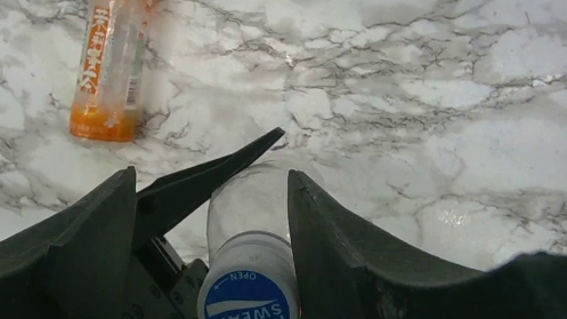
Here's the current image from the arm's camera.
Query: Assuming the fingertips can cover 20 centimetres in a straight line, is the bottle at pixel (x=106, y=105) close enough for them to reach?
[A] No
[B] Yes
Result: [A]
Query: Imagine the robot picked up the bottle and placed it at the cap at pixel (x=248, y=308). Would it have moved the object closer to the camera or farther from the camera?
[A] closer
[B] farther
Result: [A]
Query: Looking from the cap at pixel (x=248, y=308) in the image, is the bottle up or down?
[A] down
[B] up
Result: [B]
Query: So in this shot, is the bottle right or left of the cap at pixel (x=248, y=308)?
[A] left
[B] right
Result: [A]
